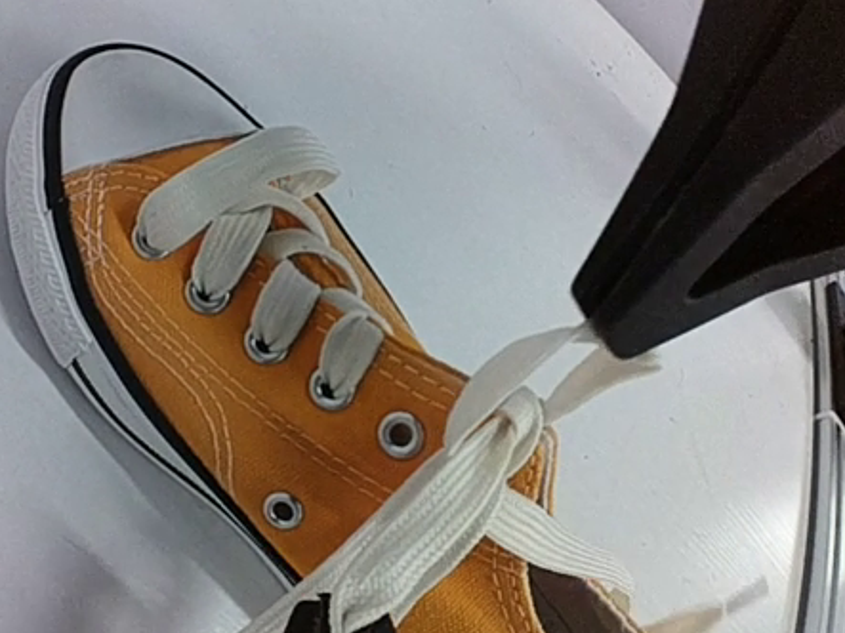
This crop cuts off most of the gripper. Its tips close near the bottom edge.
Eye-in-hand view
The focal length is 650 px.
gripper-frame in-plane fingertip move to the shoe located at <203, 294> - left 1 in, then up 1 in
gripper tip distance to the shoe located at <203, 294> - 3 in
